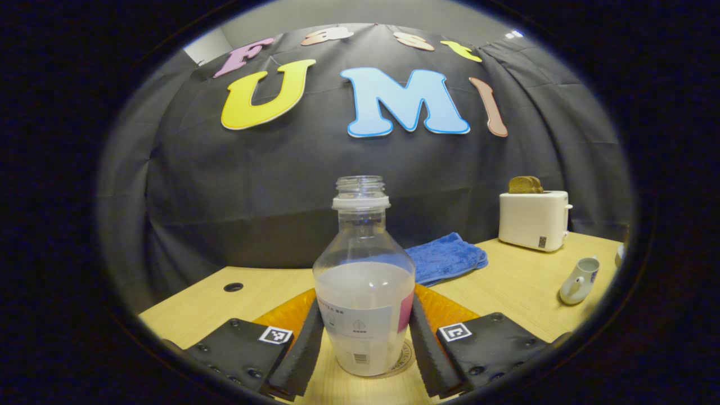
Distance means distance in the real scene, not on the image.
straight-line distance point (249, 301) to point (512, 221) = 70.4cm.
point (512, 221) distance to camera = 38.7cm.
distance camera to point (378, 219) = 10.3cm.
